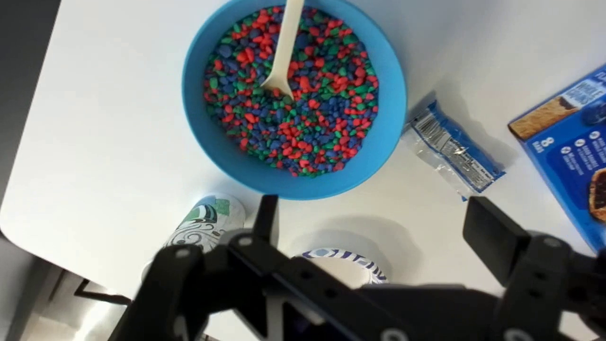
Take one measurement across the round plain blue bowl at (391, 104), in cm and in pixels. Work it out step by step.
Actual size ≈ 17.5 cm
Opposite edges: (182, 100), (406, 100)
Size in the image = 406 − 182 = 224 px
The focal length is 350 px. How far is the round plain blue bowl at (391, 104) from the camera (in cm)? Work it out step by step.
Distance = focal length × actual size / size in the image = 350 × 17.5 / 224 = 27.3 cm
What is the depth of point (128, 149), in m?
0.39
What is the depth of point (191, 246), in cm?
11.0
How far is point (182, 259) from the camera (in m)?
0.10
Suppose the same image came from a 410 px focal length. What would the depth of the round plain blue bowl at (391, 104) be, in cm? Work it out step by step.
Distance = focal length × actual size / size in the image = 410 × 17.5 / 224 = 32.0 cm
